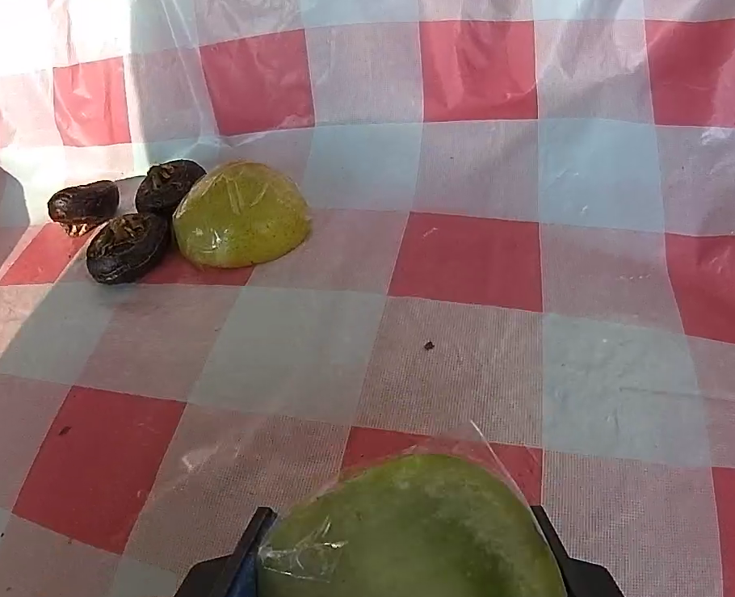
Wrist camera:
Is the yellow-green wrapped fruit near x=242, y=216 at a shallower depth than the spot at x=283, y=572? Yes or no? no
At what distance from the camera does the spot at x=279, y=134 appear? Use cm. 25.8cm
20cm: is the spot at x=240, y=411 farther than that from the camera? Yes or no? no
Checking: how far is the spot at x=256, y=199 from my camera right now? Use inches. 7.7in
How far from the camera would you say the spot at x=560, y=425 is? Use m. 0.136m
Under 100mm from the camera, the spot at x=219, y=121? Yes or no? no
